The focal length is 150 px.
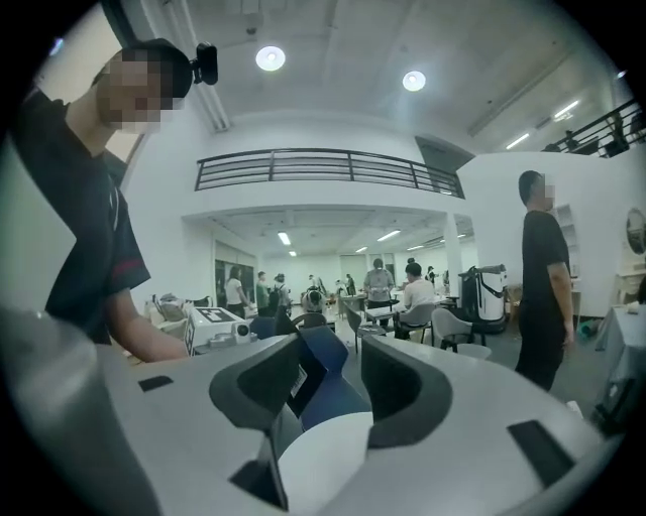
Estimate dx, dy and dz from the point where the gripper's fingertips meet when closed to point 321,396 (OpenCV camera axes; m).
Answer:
(-0.021, 0.847, 0.727)

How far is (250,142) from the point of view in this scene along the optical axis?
2965mm

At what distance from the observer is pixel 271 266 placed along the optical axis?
6.80 meters

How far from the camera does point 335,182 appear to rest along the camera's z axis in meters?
2.81

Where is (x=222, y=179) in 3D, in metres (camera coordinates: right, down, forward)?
(-2.263, -1.821, 2.760)

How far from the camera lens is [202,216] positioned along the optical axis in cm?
262.6

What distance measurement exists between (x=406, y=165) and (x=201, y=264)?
5.76m

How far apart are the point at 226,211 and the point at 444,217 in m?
5.00

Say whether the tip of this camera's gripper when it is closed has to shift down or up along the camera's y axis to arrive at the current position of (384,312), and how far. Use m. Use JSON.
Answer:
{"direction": "down", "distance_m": 0.896}

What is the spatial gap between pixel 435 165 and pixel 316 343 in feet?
23.97

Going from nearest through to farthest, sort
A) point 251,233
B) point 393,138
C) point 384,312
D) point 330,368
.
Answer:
point 330,368
point 384,312
point 393,138
point 251,233

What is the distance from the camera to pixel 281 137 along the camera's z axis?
3081 mm

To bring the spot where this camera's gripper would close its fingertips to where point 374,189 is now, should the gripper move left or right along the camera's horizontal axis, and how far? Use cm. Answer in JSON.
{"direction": "right", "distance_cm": 101.9}

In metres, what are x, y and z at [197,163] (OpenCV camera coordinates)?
(-2.991, -2.311, 2.582)

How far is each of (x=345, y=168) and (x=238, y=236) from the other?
14.051 feet

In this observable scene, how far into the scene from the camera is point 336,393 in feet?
2.82

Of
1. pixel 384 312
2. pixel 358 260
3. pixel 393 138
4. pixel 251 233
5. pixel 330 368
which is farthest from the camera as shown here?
pixel 358 260

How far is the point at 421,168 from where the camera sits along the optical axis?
3.44 metres

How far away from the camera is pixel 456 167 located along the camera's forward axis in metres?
4.94

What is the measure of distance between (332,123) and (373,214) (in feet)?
9.18

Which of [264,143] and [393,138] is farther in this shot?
[393,138]

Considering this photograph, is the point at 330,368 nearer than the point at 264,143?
Yes

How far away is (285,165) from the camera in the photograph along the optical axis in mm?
2927

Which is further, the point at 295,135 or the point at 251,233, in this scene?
the point at 251,233

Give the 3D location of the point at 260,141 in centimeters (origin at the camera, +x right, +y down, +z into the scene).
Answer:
(-157.4, -295.3, 300.1)

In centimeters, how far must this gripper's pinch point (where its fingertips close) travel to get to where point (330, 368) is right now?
117.4

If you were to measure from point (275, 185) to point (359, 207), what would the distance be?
67.51 inches
